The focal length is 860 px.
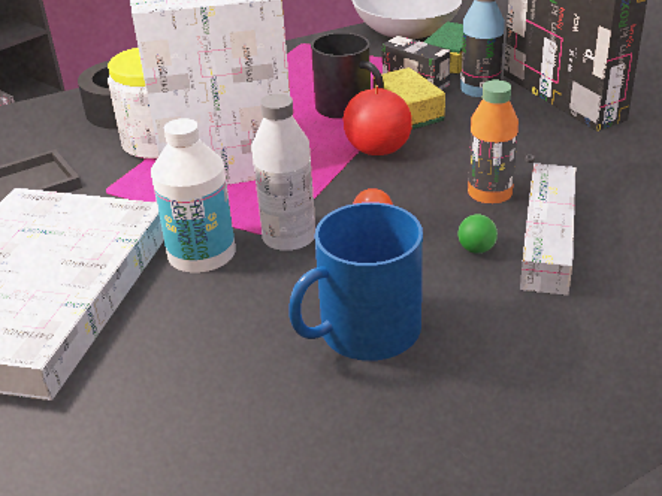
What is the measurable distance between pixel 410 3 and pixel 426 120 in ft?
1.25

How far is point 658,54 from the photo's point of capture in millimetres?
1235

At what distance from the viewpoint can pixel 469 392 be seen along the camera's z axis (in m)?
0.72

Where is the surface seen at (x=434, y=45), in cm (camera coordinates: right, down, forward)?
(14.1, -27.8, 115.6)

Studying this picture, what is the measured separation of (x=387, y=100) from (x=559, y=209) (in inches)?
9.84

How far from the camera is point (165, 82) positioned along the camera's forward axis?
90.5 centimetres

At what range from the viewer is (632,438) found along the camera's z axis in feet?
2.18

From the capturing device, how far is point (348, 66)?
1064 millimetres

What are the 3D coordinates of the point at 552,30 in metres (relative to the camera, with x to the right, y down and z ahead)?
(0.284, -0.280, 1.068)

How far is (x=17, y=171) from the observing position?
103.1 centimetres

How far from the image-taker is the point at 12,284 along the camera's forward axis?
811 millimetres

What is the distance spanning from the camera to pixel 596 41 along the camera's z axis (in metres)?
1.00

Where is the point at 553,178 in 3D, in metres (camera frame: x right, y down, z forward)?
(0.241, -0.075, 0.905)

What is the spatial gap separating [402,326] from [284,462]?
152 millimetres

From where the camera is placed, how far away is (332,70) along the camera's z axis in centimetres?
106.9
